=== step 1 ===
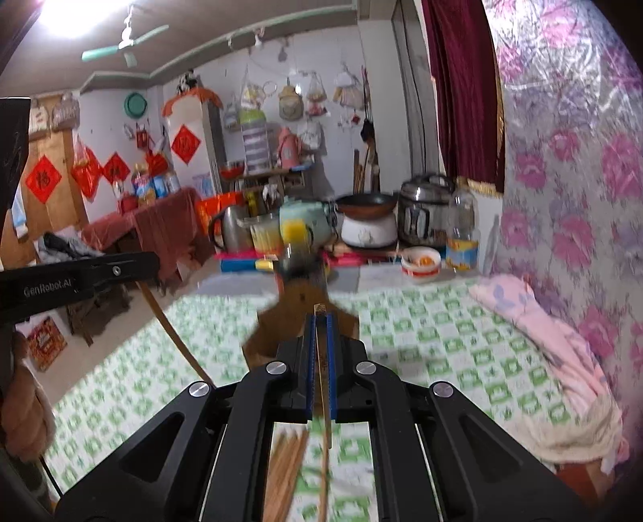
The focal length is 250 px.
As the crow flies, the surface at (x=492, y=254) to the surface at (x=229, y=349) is eighty centimetres.
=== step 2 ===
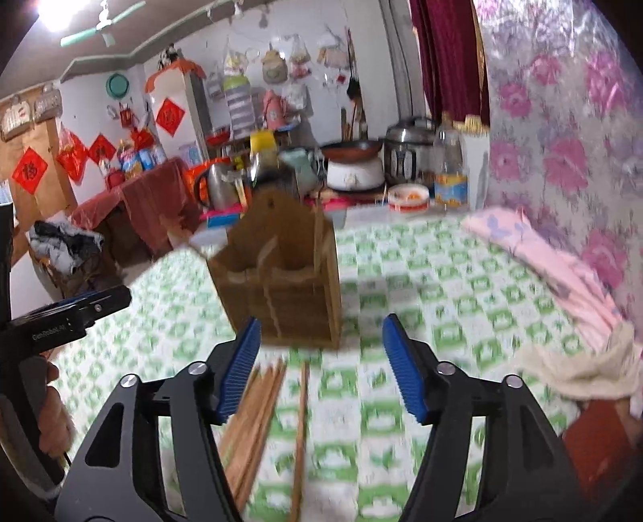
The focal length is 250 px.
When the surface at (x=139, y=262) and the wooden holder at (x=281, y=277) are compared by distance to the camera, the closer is the wooden holder at (x=281, y=277).
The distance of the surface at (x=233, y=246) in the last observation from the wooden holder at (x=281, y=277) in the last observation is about ten centimetres.
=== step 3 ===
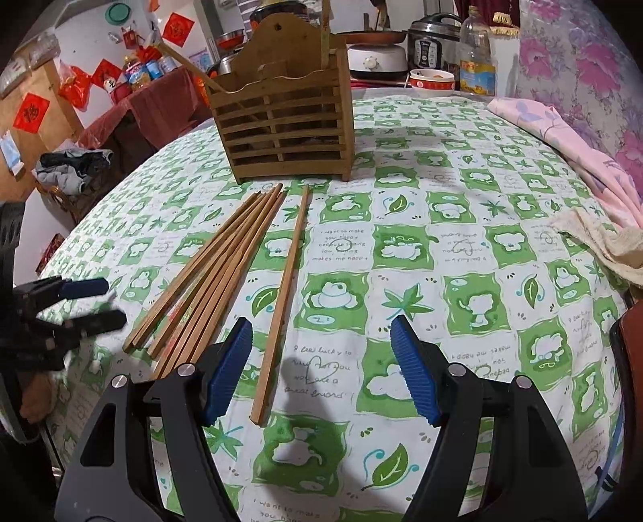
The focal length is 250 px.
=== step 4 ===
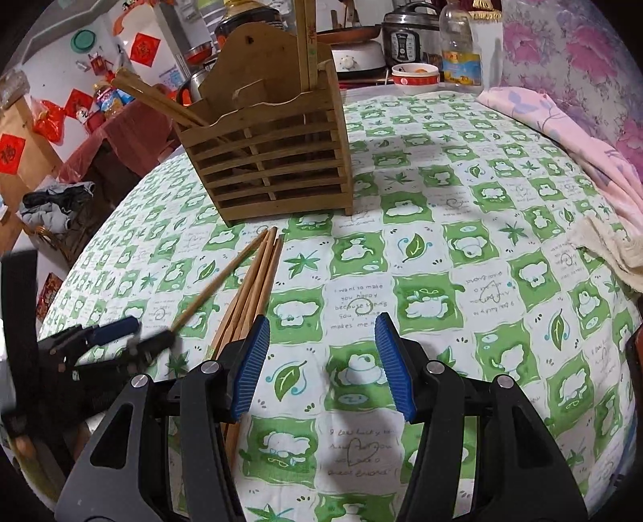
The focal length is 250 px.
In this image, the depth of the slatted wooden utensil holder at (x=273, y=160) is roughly twenty centimetres.
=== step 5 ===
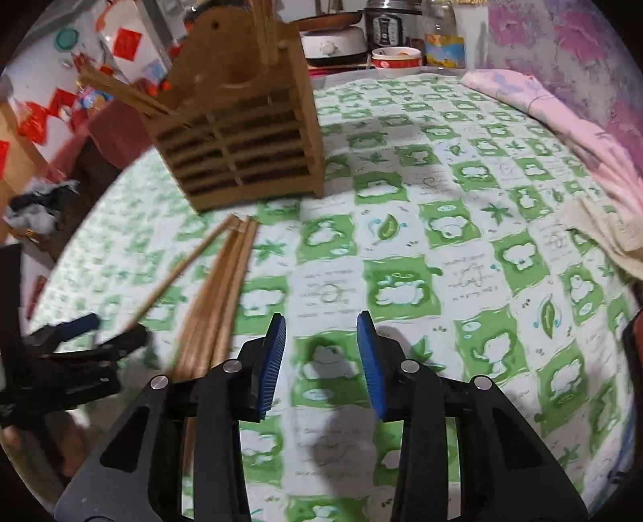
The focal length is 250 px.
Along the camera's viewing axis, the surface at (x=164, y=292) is eighteen centimetres out.
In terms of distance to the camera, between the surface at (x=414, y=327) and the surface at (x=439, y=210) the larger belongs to the surface at (x=439, y=210).
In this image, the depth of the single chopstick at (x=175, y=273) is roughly nineteen centimetres.
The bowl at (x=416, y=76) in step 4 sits forty-one centimetres from the camera.
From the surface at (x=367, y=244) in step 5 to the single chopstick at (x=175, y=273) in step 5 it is sixteen centimetres.
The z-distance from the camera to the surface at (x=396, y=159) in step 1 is two hundred three centimetres.
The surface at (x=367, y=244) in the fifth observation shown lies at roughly seventeen centimetres from the camera.
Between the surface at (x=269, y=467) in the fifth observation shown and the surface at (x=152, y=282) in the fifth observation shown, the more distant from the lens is the surface at (x=152, y=282) in the fifth observation shown.
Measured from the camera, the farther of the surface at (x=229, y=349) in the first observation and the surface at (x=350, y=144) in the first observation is the surface at (x=350, y=144) in the first observation.
